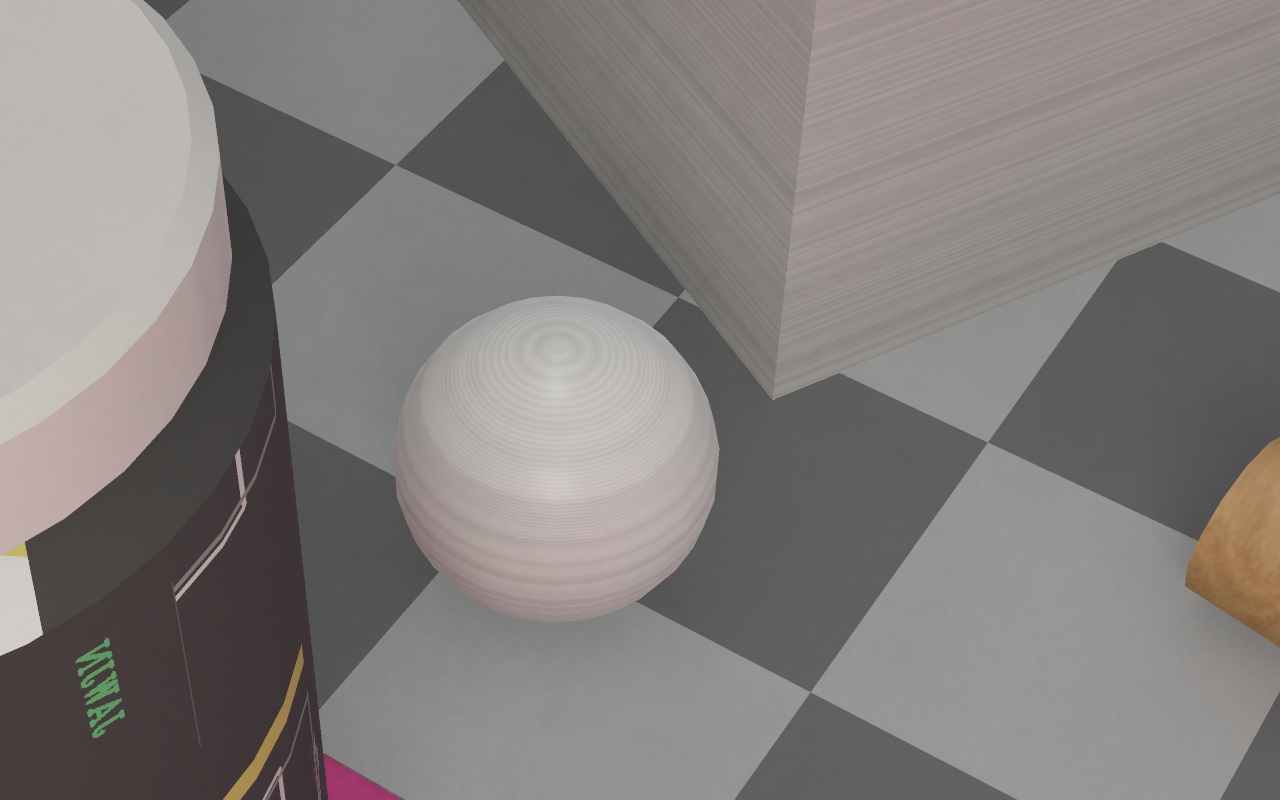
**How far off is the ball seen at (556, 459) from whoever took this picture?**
Estimated at 307 millimetres.

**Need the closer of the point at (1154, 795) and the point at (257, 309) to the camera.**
It looks like the point at (257, 309) is nearer.

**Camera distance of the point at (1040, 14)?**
335 millimetres, roughly.

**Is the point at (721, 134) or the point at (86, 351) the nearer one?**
The point at (86, 351) sits closer.

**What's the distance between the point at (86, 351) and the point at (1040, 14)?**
Around 188 millimetres.

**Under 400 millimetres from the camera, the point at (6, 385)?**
Yes.

